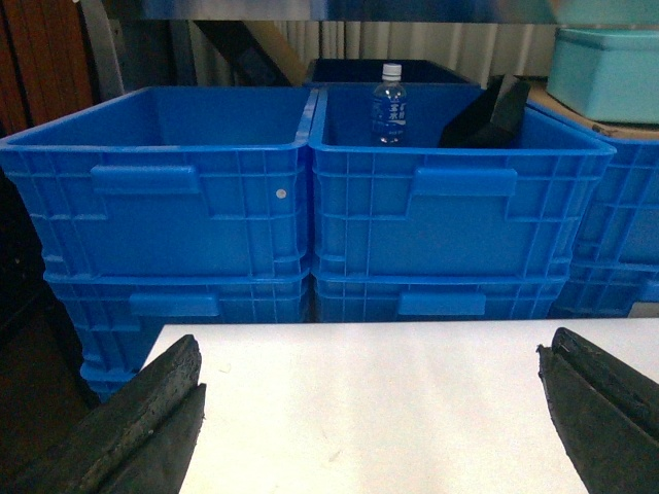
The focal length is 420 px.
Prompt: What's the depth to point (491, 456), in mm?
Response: 353mm.

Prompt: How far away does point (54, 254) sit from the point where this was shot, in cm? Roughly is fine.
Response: Its depth is about 47cm.

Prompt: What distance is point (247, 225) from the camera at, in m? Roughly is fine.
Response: 0.45m, roughly.

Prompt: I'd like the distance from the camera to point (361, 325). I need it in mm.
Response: About 498mm.

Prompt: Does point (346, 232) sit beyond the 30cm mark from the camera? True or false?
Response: True

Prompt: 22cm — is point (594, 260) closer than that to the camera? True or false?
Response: False

